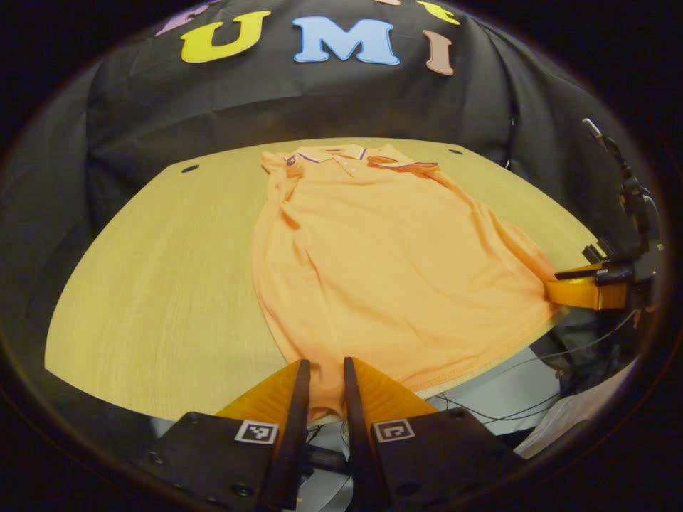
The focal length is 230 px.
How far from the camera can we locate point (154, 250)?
0.24m

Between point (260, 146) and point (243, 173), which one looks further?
point (260, 146)

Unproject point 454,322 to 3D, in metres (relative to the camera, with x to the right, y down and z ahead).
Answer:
(0.100, 0.065, 0.174)

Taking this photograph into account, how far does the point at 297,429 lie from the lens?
62mm

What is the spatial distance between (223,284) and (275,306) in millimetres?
69

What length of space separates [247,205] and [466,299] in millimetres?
325

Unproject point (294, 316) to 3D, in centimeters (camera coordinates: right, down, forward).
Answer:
(-3.8, 5.6, 17.4)

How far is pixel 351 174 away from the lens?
1.329ft

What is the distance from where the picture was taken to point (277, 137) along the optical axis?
665 millimetres

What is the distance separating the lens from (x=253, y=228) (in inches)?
10.80

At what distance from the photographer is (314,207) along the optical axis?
0.31 metres

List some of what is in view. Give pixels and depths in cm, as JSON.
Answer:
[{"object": "orange polo shirt", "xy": [382, 256], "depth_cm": 23.6}, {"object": "wooden table", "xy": [168, 284], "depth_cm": 19.8}]

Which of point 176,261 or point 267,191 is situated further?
point 267,191

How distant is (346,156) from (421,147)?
32.1cm

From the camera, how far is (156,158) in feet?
1.87

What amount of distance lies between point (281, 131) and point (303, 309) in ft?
2.40

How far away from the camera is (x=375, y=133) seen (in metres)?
0.71

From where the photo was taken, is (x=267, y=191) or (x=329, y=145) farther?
(x=329, y=145)
